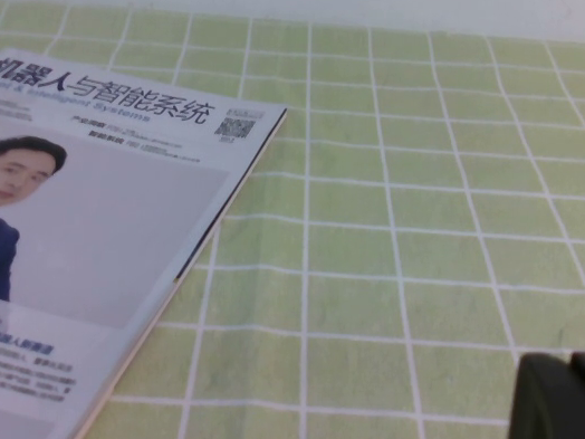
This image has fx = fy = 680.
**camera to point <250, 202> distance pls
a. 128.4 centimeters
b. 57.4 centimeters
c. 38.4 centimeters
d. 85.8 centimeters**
c

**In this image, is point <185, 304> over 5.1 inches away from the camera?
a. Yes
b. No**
a

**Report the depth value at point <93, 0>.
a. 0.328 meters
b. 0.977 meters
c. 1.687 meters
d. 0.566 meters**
d

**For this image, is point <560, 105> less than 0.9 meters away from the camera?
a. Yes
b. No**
a

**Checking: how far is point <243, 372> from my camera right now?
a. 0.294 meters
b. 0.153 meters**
a

